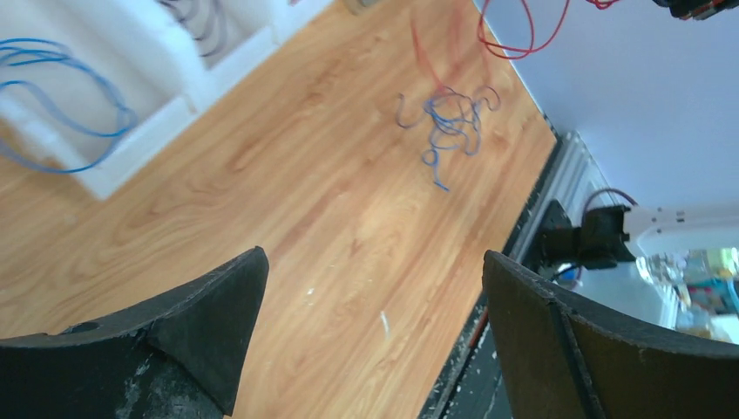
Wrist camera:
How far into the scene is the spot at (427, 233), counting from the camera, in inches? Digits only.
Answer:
20.4
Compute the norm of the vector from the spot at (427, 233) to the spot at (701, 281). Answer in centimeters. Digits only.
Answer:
71.9
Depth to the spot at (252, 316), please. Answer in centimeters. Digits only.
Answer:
13.3
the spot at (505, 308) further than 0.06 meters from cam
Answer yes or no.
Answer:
yes
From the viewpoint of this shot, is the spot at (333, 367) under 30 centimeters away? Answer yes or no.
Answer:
no
